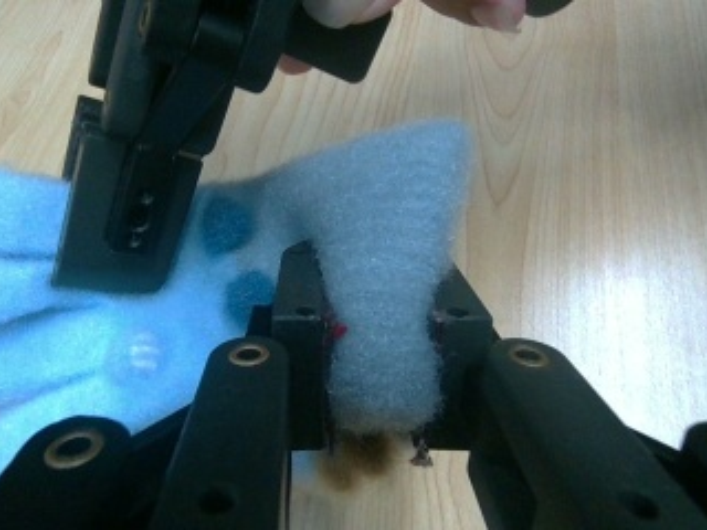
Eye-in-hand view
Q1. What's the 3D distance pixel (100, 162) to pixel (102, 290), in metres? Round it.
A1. about 0.04 metres

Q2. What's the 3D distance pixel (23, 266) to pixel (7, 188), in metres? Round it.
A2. about 0.02 metres

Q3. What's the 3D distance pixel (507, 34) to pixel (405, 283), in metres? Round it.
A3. about 0.21 metres

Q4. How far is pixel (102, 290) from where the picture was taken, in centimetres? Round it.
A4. about 12 centimetres

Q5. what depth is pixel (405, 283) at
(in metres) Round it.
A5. about 0.08 metres

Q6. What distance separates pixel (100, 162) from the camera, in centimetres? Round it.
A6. about 11 centimetres

